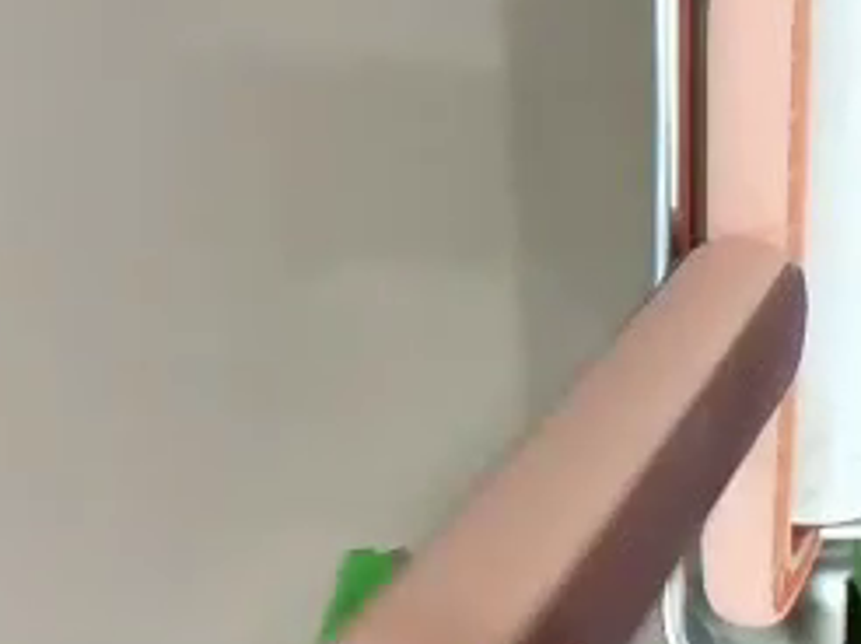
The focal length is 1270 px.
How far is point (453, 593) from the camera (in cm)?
11.5
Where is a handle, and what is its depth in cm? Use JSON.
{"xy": [547, 603], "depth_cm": 11.8}
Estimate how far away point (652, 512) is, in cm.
13.9
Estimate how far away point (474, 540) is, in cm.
12.3
